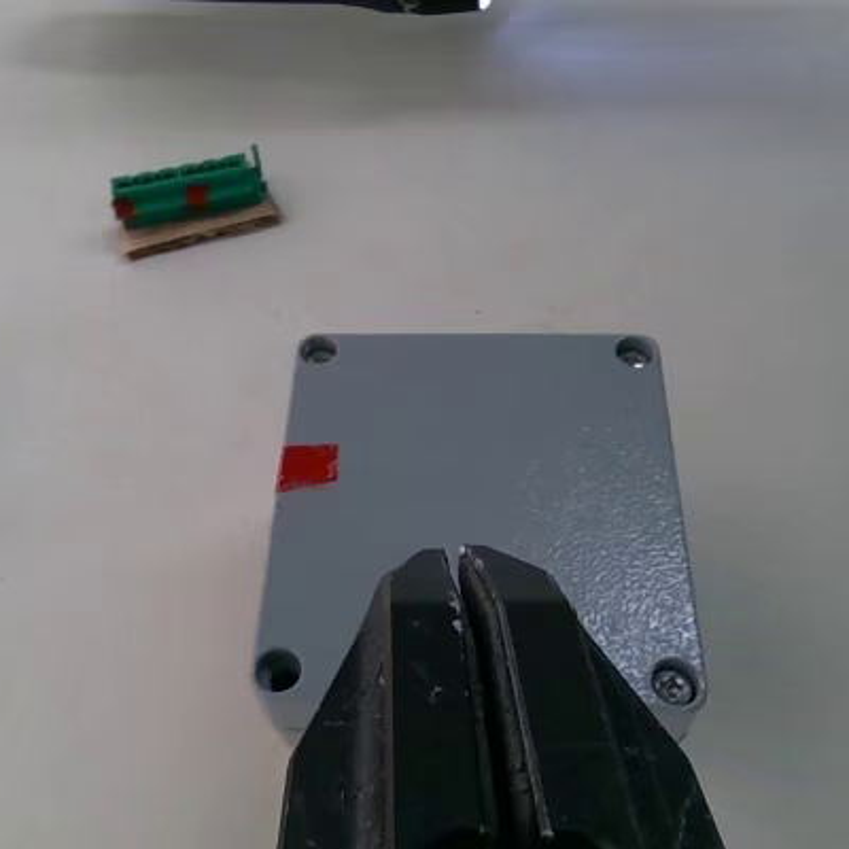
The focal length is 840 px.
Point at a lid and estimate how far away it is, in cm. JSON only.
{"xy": [482, 487], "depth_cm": 13.7}
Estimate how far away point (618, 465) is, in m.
0.139
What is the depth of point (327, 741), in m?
0.066
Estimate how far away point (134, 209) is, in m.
0.259
